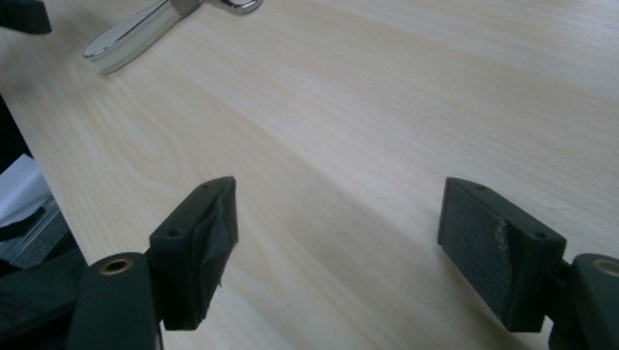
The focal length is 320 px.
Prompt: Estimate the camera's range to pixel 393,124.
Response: Around 0.138 meters.

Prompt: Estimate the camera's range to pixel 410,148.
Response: Around 0.132 meters.

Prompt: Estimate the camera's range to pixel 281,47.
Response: Around 0.183 meters.

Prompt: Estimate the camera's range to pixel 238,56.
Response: Around 0.193 meters.

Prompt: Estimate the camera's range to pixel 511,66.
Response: Around 0.130 meters.

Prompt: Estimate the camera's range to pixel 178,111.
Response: Around 0.192 meters.

